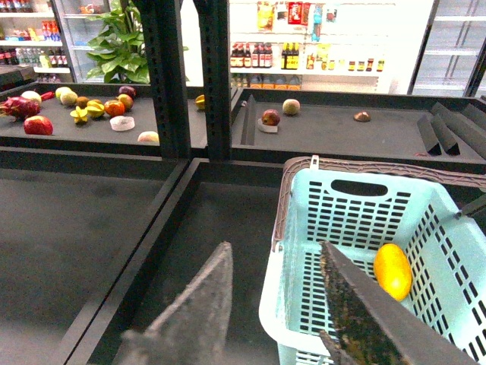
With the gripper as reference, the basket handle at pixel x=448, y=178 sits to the right.
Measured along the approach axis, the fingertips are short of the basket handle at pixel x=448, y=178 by 245mm.
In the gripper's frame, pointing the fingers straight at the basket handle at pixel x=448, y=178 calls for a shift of 243mm right and 106mm down.
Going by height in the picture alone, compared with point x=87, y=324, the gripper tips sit higher.
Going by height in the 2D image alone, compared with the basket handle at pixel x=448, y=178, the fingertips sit lower.
